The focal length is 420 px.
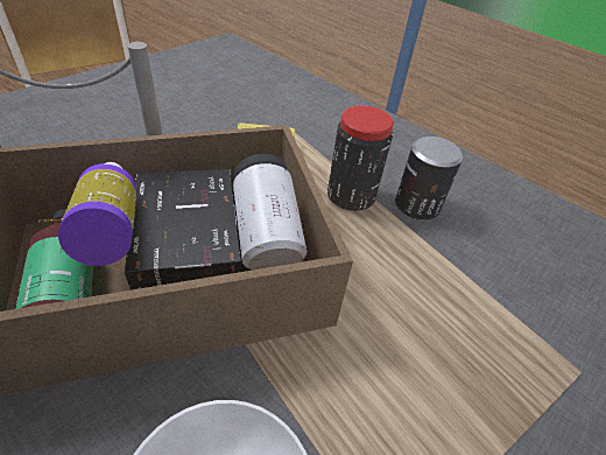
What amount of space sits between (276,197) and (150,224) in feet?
0.491

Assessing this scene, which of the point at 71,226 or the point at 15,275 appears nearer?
the point at 71,226

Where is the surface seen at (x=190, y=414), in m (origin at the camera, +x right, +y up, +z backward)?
(-0.101, -0.167, -0.368)

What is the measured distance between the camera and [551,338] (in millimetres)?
520

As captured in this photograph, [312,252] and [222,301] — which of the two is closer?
[222,301]

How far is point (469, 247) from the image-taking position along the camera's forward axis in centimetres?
62.4

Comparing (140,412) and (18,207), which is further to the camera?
(18,207)

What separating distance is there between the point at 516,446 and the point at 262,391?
267 millimetres

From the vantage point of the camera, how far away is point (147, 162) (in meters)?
0.563

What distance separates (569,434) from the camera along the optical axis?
0.436 m

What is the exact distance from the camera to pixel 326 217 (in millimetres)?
464

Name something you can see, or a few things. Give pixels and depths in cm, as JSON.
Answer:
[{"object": "can", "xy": [428, 177], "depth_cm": 60.0}, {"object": "bottle", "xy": [99, 216], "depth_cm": 38.7}, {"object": "jar", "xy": [267, 214], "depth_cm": 44.3}]

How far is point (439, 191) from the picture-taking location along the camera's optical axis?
0.616 m

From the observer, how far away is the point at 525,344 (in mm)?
508

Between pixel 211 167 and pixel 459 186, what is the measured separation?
42.6 cm

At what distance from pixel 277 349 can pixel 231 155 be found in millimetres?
278

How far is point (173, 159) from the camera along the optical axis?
1.873ft

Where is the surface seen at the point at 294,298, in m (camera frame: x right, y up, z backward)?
(-0.010, -0.074, -0.438)
